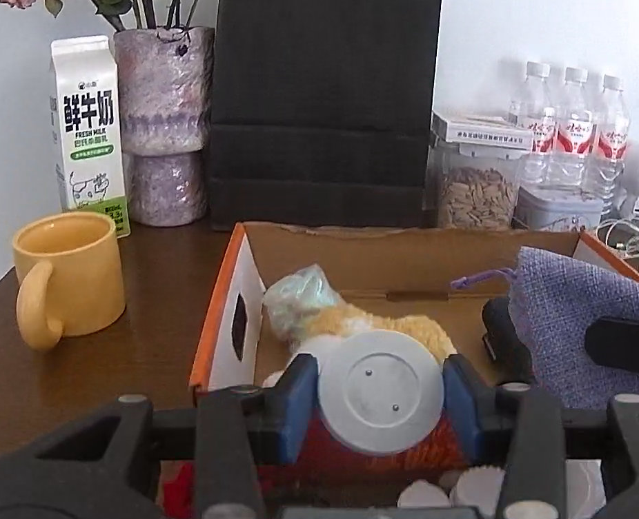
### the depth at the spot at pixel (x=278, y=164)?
roughly 0.586m

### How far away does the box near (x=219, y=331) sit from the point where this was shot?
roughly 0.297m

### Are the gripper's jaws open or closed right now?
They are closed around an object.

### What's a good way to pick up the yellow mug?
By its handle, keeping it upright.

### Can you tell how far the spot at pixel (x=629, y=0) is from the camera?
roughly 0.587m

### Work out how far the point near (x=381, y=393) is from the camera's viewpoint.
roughly 0.144m

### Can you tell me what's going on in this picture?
A gripper is holding a round white lid over an open cardboard box of odds and ends on a brown table, with a mug, a carton and water bottles around it.

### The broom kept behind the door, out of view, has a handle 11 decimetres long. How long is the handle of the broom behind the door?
11 decimetres.

